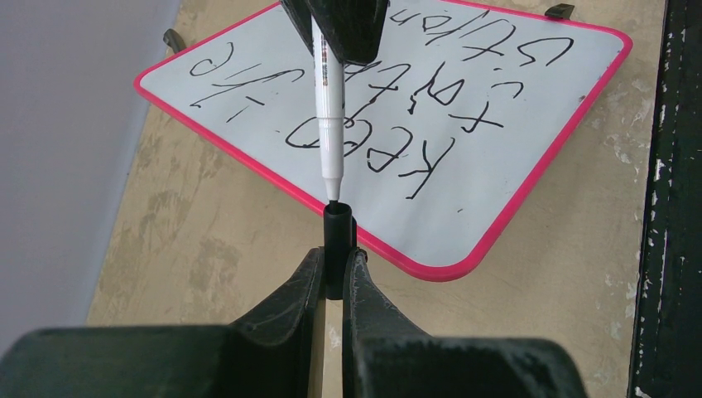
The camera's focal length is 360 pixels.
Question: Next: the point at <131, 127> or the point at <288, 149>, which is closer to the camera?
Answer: point at <288, 149>

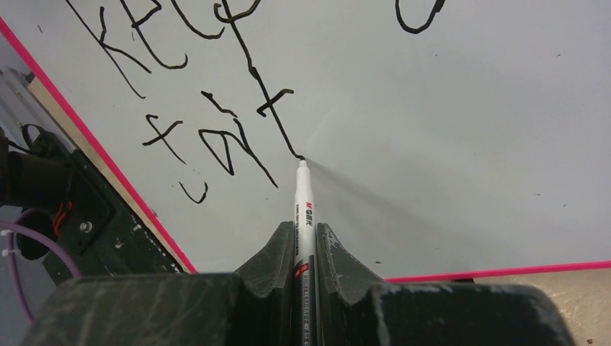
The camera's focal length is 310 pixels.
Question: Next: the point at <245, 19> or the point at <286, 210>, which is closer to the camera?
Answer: point at <245, 19>

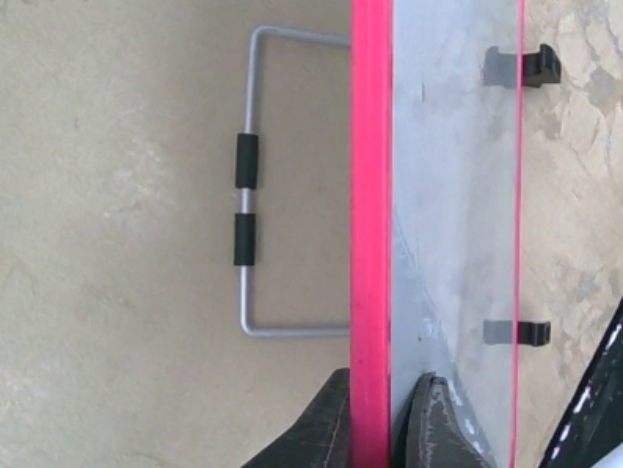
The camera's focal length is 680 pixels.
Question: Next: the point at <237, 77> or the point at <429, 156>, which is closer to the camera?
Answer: point at <429, 156>

